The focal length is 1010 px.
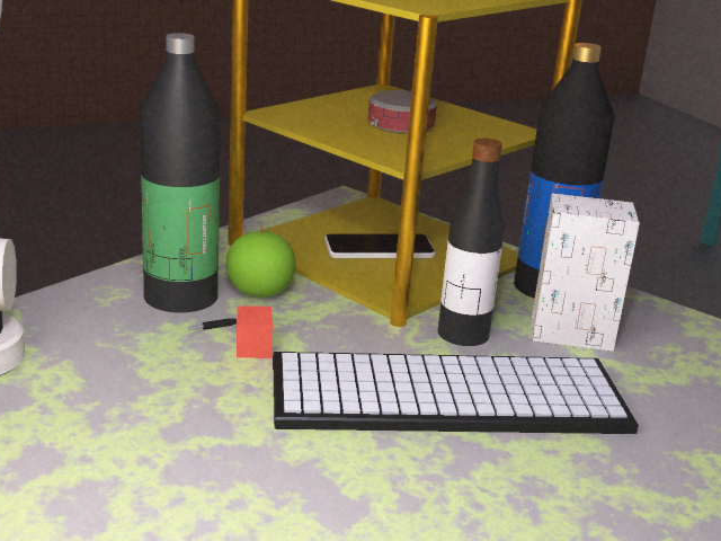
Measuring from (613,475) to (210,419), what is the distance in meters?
0.384

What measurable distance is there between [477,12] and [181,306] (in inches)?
18.38

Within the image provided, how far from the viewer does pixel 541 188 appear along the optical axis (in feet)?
4.020

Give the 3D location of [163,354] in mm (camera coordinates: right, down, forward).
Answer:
(-211, 90, 1083)

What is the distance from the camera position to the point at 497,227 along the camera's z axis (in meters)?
1.098

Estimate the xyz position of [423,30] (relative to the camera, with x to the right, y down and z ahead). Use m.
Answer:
(0.064, -0.245, 1.038)

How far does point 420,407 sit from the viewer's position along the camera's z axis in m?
0.993

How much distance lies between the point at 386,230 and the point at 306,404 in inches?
19.23

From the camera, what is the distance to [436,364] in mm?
1075

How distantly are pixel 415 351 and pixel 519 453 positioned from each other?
207mm

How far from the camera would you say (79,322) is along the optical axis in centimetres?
113.3

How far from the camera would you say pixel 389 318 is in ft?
3.928

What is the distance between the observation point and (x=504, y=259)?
4.467 ft

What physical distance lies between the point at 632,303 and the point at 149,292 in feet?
1.965

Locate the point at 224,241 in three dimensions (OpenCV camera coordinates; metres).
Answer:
(-0.184, -0.039, 1.368)

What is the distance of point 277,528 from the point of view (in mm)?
839

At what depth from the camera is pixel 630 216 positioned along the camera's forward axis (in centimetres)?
111.0

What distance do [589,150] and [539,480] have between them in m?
0.437
